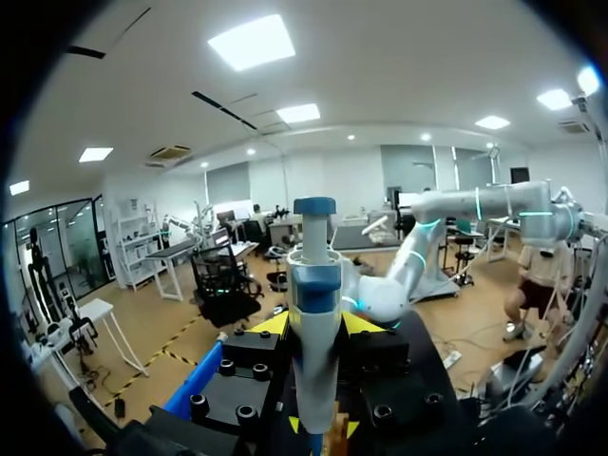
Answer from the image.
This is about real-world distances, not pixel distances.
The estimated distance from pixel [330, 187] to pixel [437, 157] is 3.32 metres.
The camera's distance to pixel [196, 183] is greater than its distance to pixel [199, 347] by 3.97 metres.
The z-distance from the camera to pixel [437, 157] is 4.66 metres.
